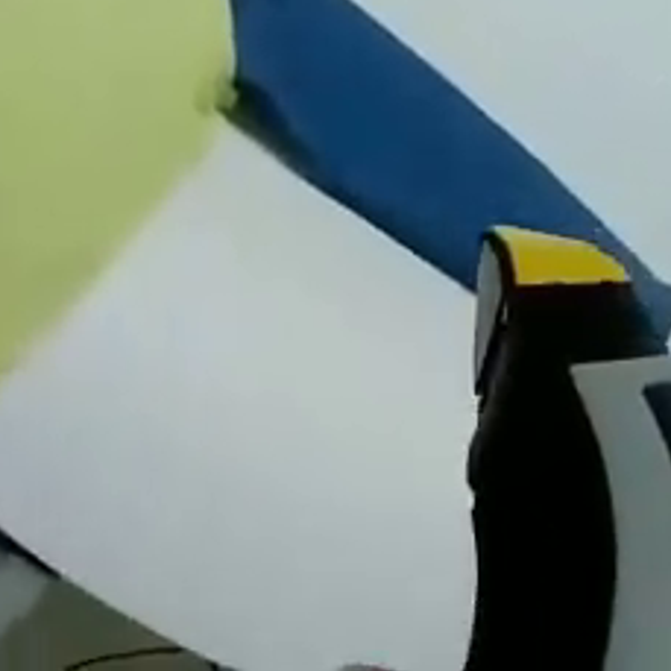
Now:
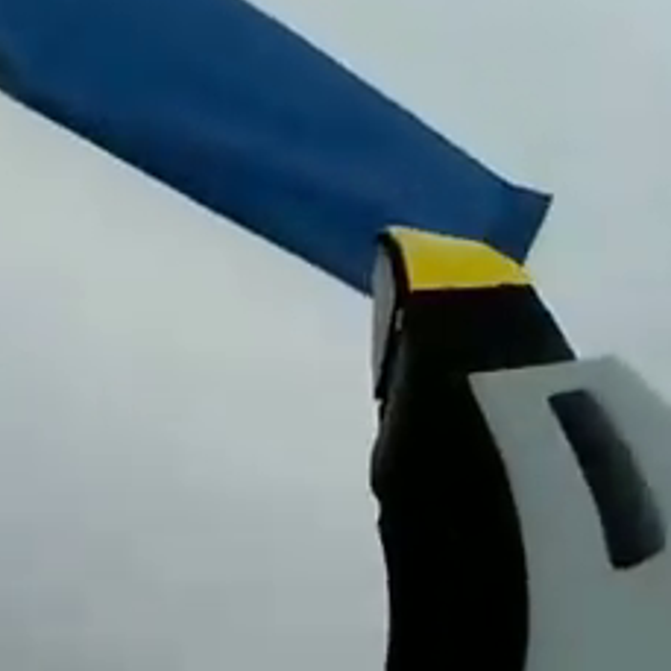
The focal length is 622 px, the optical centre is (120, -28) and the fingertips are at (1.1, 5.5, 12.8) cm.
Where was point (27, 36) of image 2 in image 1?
[326, 132]
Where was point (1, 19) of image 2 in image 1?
[304, 114]
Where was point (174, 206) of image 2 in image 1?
[450, 295]
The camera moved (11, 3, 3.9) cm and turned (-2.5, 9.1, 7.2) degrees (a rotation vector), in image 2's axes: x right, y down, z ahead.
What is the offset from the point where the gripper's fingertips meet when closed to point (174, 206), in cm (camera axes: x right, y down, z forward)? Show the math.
Match in image 1: (450, 295)
Lens distortion: too large to triangulate
Estimated depth: about 22.8 cm
Right of the camera: about 2.1 cm
Down from the camera: about 9.1 cm
From the fingertips = (right, down, depth) - fingertips = (2.1, 9.1, 22.8) - (1.1, 5.5, 12.8) = (1.0, 3.6, 10.0) cm
If I closed now, would that point be between the fingertips? no
